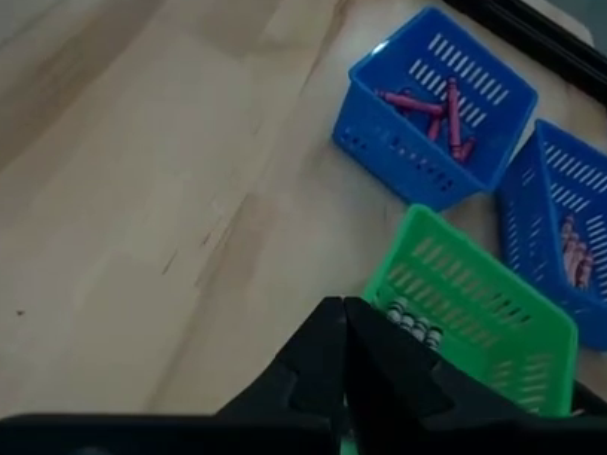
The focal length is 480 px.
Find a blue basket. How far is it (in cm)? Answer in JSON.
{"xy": [429, 52], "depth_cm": 39.3}
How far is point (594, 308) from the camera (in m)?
0.28
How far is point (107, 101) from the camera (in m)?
0.28
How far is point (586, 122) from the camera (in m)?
0.52
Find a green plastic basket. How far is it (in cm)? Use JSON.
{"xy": [509, 342], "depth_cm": 27.5}
